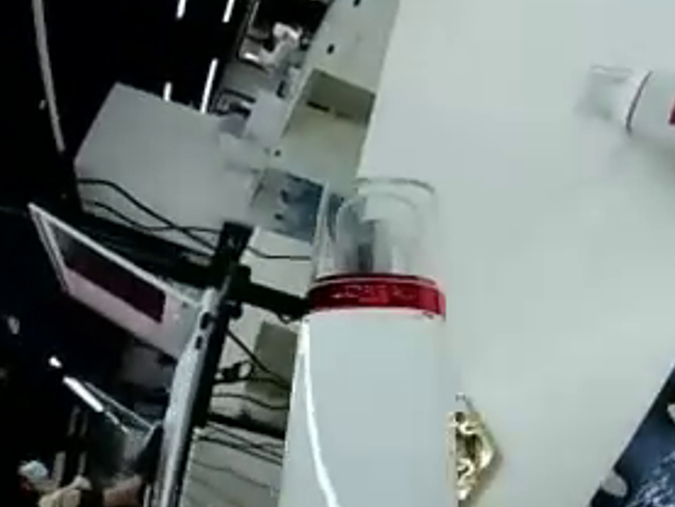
Operator: Is the gap between the camera and the surface at (x=517, y=123) smaller than 200 millimeters?
Robot: no
Operator: The surface at (x=551, y=52) — depth?
Robot: The surface at (x=551, y=52) appears at a camera distance of 281 millimeters.
Operator: For this image, determine the depth of the surface at (x=305, y=13).
Robot: The estimated depth of the surface at (x=305, y=13) from the camera is 4073 millimeters.
